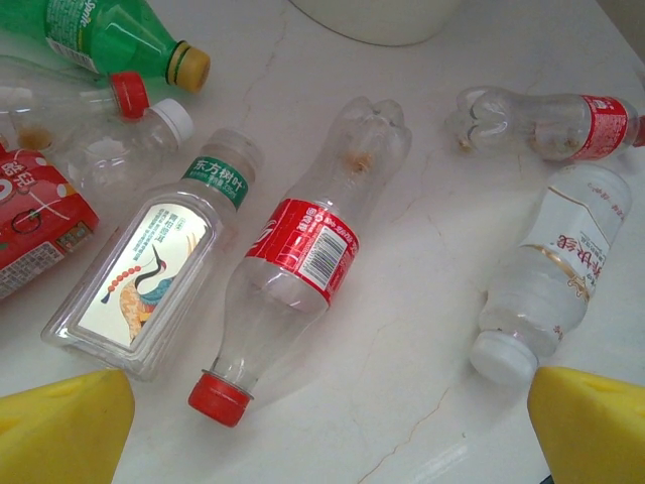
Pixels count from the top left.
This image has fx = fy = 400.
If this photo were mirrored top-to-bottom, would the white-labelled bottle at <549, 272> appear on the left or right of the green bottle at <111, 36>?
Right
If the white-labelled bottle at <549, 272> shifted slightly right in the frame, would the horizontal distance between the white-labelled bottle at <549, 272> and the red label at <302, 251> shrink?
No
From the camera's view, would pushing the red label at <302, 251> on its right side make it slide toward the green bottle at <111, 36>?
Yes
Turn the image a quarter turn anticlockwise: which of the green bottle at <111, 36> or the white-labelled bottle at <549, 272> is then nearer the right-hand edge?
The white-labelled bottle
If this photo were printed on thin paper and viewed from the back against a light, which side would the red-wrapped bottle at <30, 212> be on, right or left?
Right
